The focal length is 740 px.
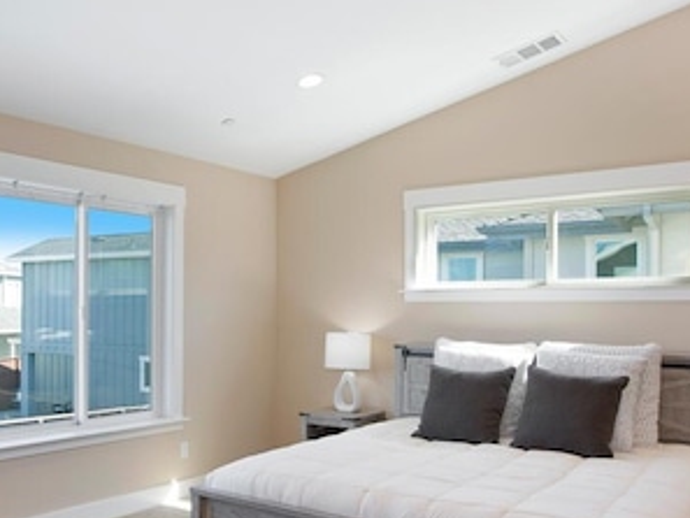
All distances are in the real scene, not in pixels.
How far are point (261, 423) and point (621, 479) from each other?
3.09m

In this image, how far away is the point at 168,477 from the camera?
482 cm

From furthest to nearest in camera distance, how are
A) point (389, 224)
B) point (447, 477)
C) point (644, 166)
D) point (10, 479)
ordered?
point (389, 224)
point (644, 166)
point (10, 479)
point (447, 477)

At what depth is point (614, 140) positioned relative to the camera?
15.2 ft

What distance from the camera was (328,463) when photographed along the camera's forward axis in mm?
3292

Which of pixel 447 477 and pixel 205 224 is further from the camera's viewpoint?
pixel 205 224

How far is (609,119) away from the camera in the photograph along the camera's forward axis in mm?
4666

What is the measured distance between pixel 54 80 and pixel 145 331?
1837mm

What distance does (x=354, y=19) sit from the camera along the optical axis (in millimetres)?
3799

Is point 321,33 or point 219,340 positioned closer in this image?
point 321,33

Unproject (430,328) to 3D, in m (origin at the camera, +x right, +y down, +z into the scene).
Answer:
(0.57, 0.49, 5.13)

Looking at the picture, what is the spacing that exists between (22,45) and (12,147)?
806 mm

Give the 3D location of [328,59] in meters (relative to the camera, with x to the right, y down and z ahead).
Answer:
(-0.11, -1.09, 4.17)

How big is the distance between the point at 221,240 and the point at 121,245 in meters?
0.81

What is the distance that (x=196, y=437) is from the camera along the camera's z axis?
505 cm

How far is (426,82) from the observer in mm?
4725

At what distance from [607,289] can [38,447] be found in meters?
3.46

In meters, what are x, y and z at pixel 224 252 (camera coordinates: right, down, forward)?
(-0.90, -0.05, 5.35)

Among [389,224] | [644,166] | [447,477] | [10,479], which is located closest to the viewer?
[447,477]

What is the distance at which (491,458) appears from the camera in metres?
3.51

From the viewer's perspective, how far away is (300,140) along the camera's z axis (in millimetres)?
5241

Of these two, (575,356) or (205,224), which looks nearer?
(575,356)

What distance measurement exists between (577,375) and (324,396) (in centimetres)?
214
